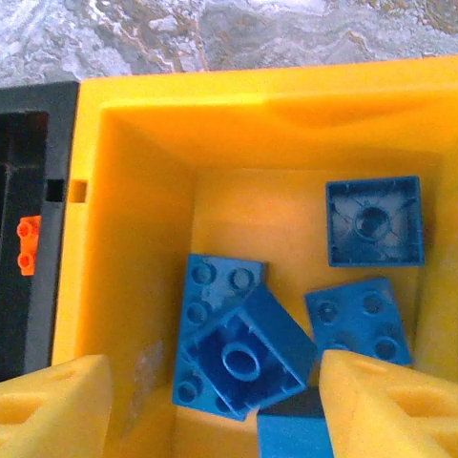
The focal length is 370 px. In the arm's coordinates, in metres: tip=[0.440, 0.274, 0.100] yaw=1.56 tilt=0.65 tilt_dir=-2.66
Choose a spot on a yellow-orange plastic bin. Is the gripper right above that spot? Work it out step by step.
Yellow-orange plastic bin: pixel (203, 162)
Where the gripper would land: (253, 342)
Error right in the image: about -0.025 m
Error up in the image: about 0.073 m
Image right, in the arm's axes = (cos(yaw), sin(yaw)) = (cos(1.56), sin(1.56)) = (0.011, 1.000)
Image up, in the arm's axes = (-sin(yaw), cos(yaw)) = (-1.000, 0.011)
Move = error right * image right + error up * image up = -0.025 * (0.011, 1.000) + 0.073 * (-1.000, 0.011) = (-0.073, -0.024) m
Goal = tip + move = (0.440, 0.274) + (-0.073, -0.024) = (0.367, 0.250) m
Distance to move = sqrt((-0.073)^2 + (-0.024)^2) = 0.077 m
Lined up (within 0.02 m)? 0.077 >= 0.02, so no
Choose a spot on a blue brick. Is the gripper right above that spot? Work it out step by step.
Blue brick: pixel (375, 219)
Where the gripper would land: (253, 342)
Error right in the image: about 0.044 m
Error up in the image: about 0.042 m
Image right, in the arm's axes = (cos(yaw), sin(yaw)) = (cos(1.56), sin(1.56)) = (0.011, 1.000)
Image up, in the arm's axes = (-sin(yaw), cos(yaw)) = (-1.000, 0.011)
Move = error right * image right + error up * image up = 0.044 * (0.011, 1.000) + 0.042 * (-1.000, 0.011) = (-0.042, 0.044) m
Goal = tip + move = (0.440, 0.274) + (-0.042, 0.044) = (0.398, 0.318) m
Distance to move = sqrt((-0.042)^2 + 0.044^2) = 0.061 m
Lined up (within 0.02 m)? 0.061 >= 0.02, so no
